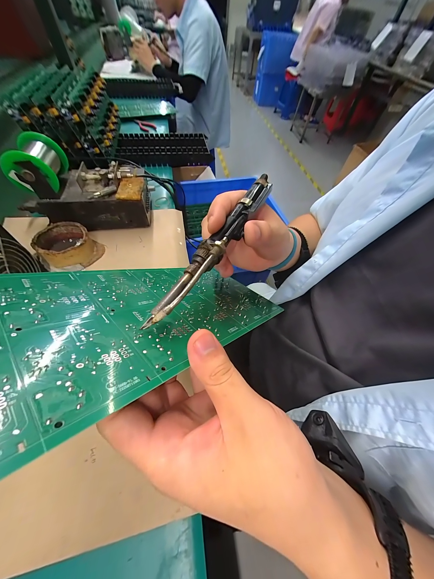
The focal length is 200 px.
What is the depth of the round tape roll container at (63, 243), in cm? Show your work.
Edges: (31, 246), (104, 246)
Actual size across the line of sight ≈ 13.4 cm
Apparent size = 104 − 31 = 73 px
Distance = focal length × actual size ÷ apparent size = 200 × 13.4 ÷ 73 = 36.7 cm
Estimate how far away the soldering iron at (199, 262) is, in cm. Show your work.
Edges: (271, 184), (141, 329)
Actual size across the line of sight ≈ 16.9 cm
Apparent size = √((271 − 141)² + (329 − 184)²) = 195 px
Distance = focal length × actual size ÷ apparent size = 200 × 16.9 ÷ 195 = 17.3 cm
